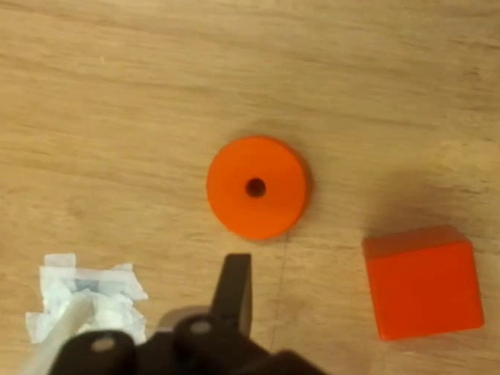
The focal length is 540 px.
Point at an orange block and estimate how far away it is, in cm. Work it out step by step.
Position in the image: (421, 266)
Edge pixels: (370, 291), (475, 274)
Size in the image = √((475 − 370)² + (291 − 274)²) = 106 px
Actual size ≈ 3.3 cm
Depth = focal length × actual size / size in the image = 540 × 3.3 / 106 = 16.8 cm
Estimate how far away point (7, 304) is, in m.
0.218
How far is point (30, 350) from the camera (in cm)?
21.9
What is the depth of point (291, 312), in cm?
20.8
